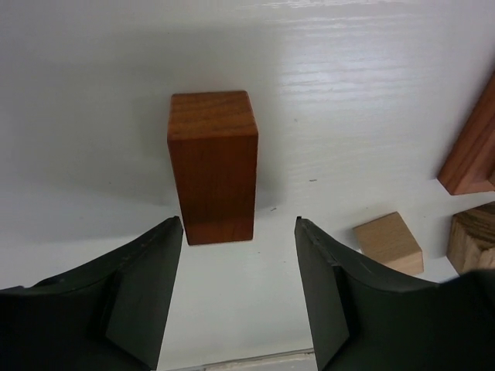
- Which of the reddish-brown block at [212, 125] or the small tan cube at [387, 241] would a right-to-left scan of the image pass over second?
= the reddish-brown block
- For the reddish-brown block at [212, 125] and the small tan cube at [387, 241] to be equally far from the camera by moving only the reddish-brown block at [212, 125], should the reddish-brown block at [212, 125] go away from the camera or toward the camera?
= away from the camera
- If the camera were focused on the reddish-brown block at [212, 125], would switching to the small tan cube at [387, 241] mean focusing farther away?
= yes
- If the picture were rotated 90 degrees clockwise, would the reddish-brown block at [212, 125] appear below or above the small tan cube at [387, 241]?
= above
